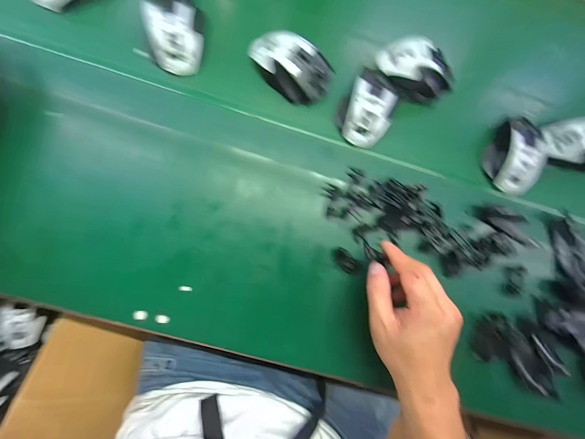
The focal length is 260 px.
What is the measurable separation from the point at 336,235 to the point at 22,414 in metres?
0.521

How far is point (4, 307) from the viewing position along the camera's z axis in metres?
0.444

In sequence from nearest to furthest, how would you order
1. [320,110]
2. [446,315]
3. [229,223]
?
1. [446,315]
2. [229,223]
3. [320,110]

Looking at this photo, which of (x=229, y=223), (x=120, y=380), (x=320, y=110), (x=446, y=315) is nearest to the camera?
(x=446, y=315)

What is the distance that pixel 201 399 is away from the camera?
0.344 m

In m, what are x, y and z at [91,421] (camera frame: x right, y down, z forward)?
(-0.310, 0.312, 0.402)

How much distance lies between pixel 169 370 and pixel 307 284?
0.853 feet

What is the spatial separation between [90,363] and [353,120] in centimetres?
55.8

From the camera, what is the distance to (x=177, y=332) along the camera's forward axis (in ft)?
1.055

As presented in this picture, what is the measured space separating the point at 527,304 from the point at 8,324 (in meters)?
0.814

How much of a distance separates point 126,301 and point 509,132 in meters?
0.554

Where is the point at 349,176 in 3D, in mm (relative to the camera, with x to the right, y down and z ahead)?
(79, -60, 358)

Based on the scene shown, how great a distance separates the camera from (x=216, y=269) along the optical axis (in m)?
0.332

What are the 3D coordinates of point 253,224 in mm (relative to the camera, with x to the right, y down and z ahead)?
(-51, 6, 339)

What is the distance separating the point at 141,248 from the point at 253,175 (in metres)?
0.170

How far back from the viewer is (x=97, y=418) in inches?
15.97

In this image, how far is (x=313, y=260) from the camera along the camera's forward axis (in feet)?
1.131

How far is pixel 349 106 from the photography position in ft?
1.140

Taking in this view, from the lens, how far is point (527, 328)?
0.350m

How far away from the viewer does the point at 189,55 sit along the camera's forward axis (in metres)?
0.345

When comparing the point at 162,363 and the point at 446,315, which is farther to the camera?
the point at 162,363

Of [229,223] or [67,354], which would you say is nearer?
[229,223]

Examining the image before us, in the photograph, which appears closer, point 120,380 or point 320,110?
point 320,110
